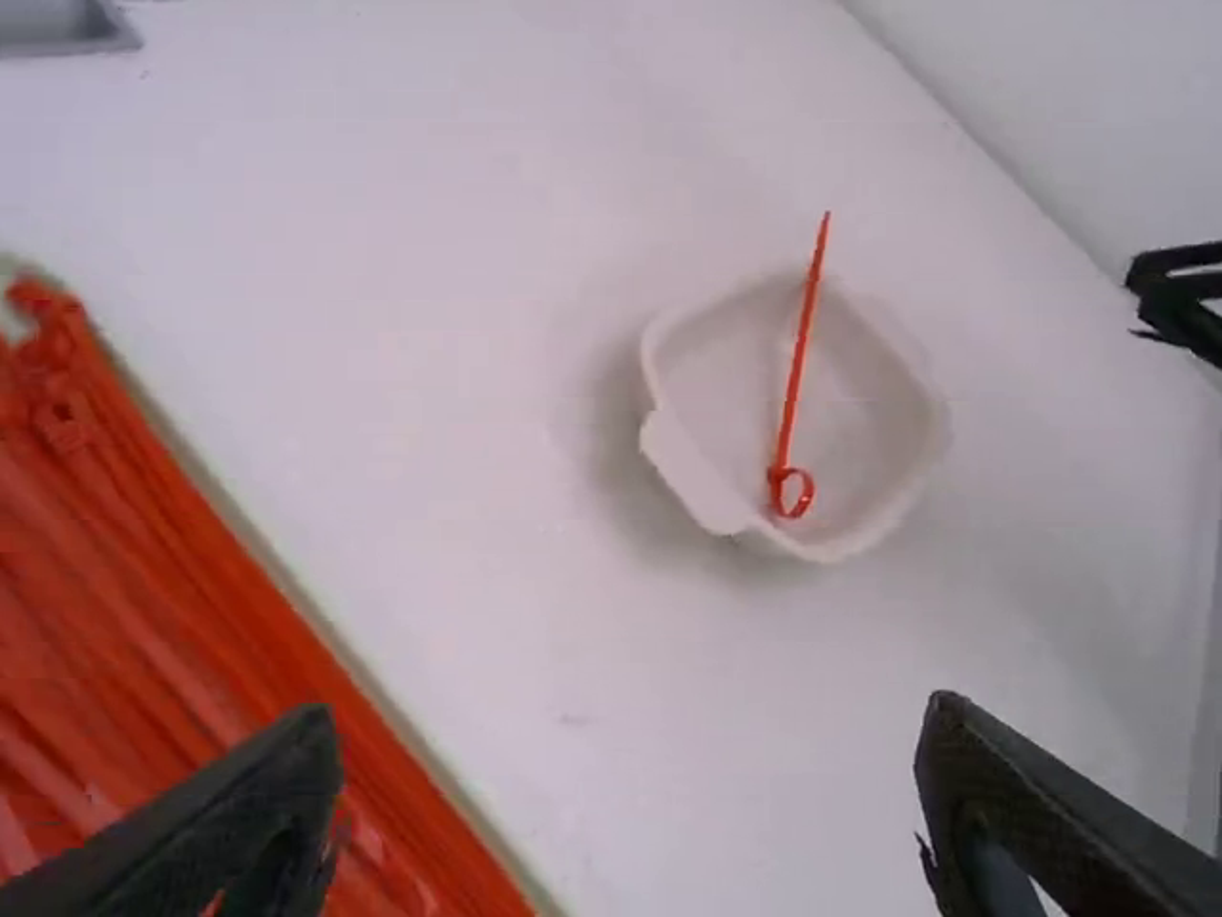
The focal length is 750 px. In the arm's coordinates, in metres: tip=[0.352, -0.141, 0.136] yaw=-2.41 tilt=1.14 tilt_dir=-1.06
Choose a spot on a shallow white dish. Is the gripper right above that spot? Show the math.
Shallow white dish: pixel (871, 434)
Spot straight below the gripper: (392, 888)
Gap right in the image: about 0.230 m
Gap up in the image: about 0.240 m
Image right, in the arm's axes = (cos(yaw), sin(yaw)) = (cos(-2.41), sin(-2.41)) = (-0.744, -0.668)
Image up, in the arm's axes = (-sin(yaw), cos(yaw)) = (0.668, -0.744)
Move = gap right * image right + gap up * image up = 0.230 * (-0.744, -0.668) + 0.240 * (0.668, -0.744) = (-0.011, -0.332) m
Target = tip + move = (0.352, -0.141) + (-0.011, -0.332) = (0.341, -0.473) m
Length of the move = sqrt((-0.011)^2 + (-0.332)^2) = 0.332 m
Lined up (within 0.02 m)? 0.332 >= 0.02, so no
